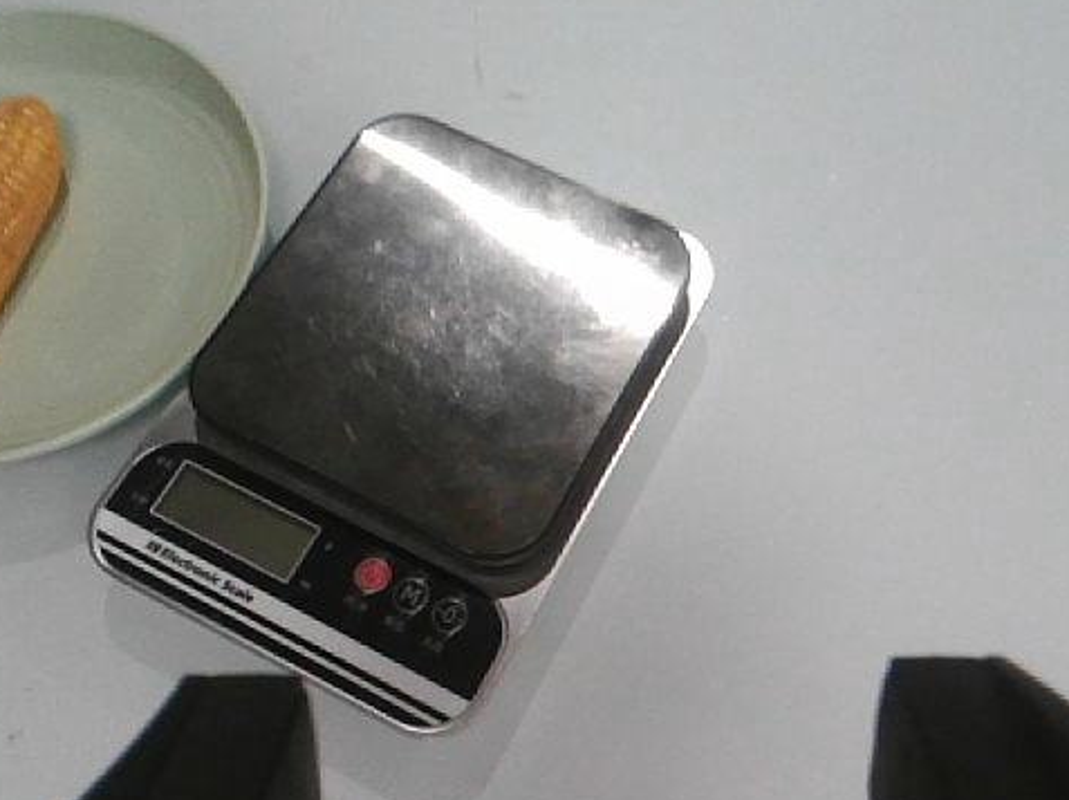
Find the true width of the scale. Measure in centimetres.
14.0 cm
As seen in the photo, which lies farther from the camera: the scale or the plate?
The plate
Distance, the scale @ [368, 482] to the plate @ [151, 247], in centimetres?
14.8 cm
